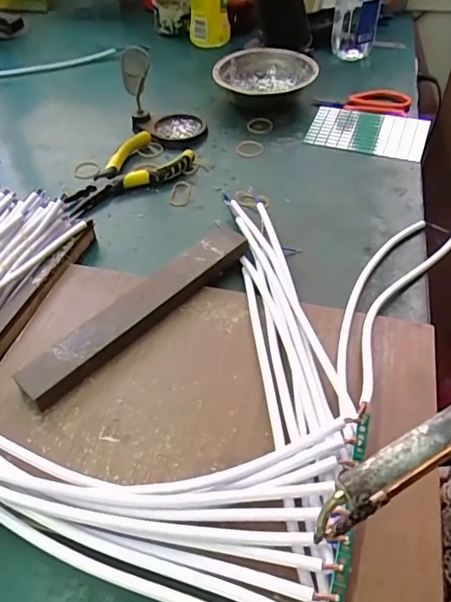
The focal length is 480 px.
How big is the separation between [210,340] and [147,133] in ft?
0.970

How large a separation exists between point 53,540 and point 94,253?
0.258m

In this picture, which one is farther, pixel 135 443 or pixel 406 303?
pixel 406 303

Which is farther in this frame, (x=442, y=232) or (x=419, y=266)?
(x=442, y=232)

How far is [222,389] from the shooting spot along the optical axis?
327 mm

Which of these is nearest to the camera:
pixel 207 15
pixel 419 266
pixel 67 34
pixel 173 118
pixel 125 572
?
pixel 125 572

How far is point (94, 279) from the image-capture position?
0.402 m

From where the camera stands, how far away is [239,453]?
297 millimetres

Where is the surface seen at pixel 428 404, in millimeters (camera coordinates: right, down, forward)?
(136, 69, 328)

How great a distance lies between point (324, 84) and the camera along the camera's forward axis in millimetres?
550

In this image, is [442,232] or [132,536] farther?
[442,232]

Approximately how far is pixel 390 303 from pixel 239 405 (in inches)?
5.91

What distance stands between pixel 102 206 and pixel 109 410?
0.779ft

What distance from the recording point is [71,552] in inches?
9.58

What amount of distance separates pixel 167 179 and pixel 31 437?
0.963 ft

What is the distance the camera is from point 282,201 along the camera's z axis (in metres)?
0.472

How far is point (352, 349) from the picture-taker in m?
0.341

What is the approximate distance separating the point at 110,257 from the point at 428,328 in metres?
0.273

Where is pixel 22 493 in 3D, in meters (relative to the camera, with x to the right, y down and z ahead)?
(-0.107, 0.101, 0.252)

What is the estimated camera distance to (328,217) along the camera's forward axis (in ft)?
1.511

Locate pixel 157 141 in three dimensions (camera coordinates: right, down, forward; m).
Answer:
(-0.079, -0.185, 0.548)

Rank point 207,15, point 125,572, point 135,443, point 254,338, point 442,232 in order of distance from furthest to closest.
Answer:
point 207,15 → point 442,232 → point 254,338 → point 135,443 → point 125,572

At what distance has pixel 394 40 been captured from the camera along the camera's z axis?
62.6 cm
